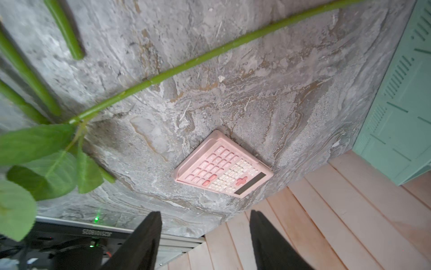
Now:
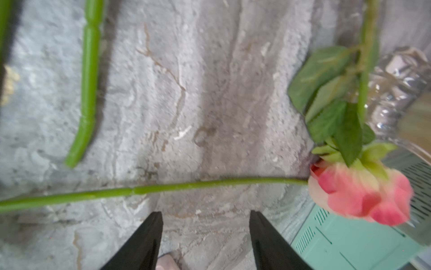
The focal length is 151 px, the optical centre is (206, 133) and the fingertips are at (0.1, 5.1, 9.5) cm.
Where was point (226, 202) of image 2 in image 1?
[248, 56]
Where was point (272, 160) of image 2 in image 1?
out of view
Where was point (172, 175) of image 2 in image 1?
[168, 40]
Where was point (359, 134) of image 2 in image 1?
out of view
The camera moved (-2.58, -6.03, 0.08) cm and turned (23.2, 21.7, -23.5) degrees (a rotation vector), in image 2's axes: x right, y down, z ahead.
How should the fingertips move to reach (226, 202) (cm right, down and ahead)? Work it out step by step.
In image 1: (248, 56)
Lens distortion: small, but non-square pixels can throw off triangulation
Estimated depth ~ 15.1 cm
Right of the camera ~ 1.9 cm
Down from the camera ~ 6.4 cm
Offset = (right, down, depth) - fingertips = (1.9, 6.4, 15.1) - (0.1, 5.1, 9.5) = (1.8, 1.3, 5.6) cm
Would closing now pinch that exact spot? no
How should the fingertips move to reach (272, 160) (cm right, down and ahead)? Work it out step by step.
In image 1: out of view, so can't triangulate
Estimated depth ~ 14.7 cm
Right of the camera = (x - centre x) * depth / focal length = (272 - 206) * 14.7 / 151 = 6.4 cm
Down from the camera = (y - centre y) * depth / focal length = (160 - 133) * 14.7 / 151 = 2.6 cm
Offset = (right, down, depth) - fingertips = (6.4, 2.6, 14.7) - (0.1, 5.1, 9.5) = (6.3, -2.5, 5.2) cm
Would closing now pinch that exact spot? no
